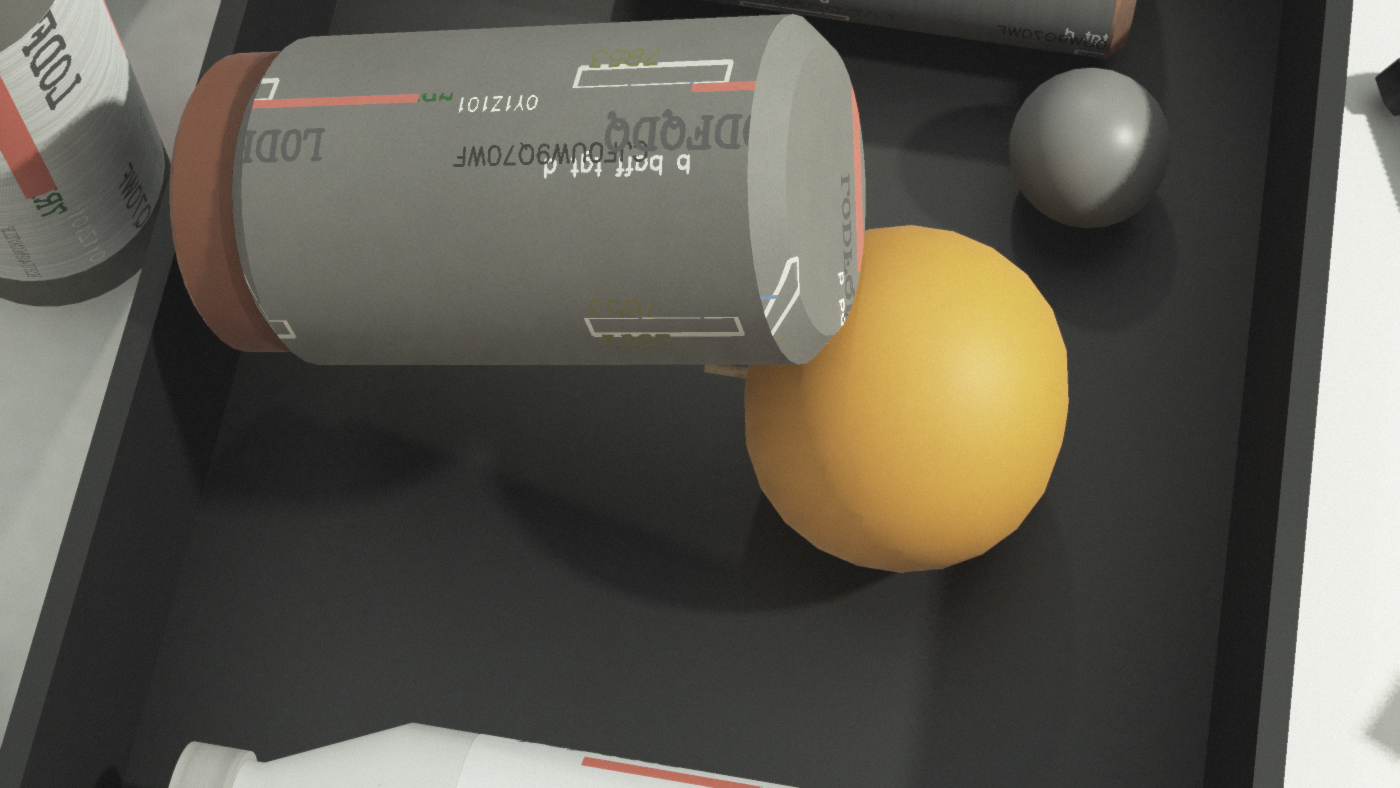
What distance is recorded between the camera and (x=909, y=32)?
0.679 meters

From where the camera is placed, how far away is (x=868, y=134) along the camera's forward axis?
0.667m

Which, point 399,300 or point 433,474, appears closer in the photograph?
point 399,300

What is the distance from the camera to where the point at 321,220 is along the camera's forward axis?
21.00 inches

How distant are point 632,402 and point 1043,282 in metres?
0.108

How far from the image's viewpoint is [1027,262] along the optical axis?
0.651m

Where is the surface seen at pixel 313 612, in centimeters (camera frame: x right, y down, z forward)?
(-9.3, 5.2, 61.6)

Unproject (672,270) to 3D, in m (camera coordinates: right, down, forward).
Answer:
(-0.005, -0.025, 0.513)

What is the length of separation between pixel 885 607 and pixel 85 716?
18.7cm

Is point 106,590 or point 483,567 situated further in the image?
point 483,567

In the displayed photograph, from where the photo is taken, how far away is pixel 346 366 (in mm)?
642

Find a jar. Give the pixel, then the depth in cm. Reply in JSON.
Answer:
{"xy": [527, 195], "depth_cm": 51.8}

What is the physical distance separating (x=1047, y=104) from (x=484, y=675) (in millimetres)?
195

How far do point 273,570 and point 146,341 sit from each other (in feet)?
0.260

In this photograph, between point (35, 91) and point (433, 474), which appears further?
point (433, 474)

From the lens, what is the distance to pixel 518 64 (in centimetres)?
52.9

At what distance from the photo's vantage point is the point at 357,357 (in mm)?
559

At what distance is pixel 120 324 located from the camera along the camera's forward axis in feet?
2.134
